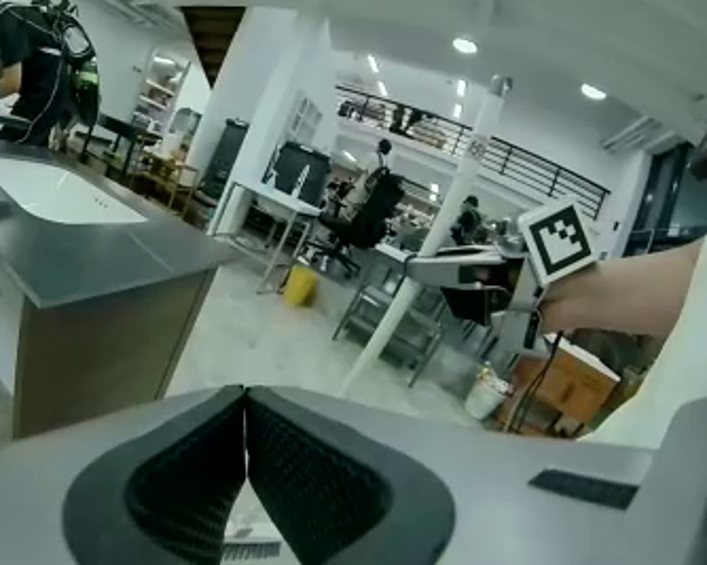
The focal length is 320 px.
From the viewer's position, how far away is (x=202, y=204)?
2862mm

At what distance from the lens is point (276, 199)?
2335 millimetres

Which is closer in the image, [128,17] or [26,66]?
[26,66]

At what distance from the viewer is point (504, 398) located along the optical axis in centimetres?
235.0

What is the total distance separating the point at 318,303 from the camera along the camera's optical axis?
2914 mm

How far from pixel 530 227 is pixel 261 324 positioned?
6.338 ft

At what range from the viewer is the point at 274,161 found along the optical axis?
115.59 inches

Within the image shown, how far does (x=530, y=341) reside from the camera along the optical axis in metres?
0.34

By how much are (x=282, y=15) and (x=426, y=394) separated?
13.068 ft

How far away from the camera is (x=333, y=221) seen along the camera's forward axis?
3175 millimetres

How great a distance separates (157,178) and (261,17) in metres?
2.18

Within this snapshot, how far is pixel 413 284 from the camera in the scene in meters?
0.38

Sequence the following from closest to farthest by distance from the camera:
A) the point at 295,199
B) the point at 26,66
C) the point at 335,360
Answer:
the point at 26,66, the point at 335,360, the point at 295,199

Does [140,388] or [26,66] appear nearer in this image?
[140,388]

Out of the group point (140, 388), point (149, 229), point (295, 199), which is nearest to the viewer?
point (149, 229)

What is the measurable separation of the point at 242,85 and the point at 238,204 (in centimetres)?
150.2

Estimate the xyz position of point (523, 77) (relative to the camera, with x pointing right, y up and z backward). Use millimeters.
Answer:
(1810, 1885, -2819)

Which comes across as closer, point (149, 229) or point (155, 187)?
point (149, 229)

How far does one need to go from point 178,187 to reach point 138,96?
291.5 centimetres

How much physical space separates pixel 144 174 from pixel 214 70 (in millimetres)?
2213

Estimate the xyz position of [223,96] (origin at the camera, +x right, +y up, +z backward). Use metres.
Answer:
(-1.292, 2.008, -2.866)

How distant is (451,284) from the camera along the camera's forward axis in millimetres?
357

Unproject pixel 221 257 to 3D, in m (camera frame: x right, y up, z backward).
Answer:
(-0.260, 0.047, -0.600)
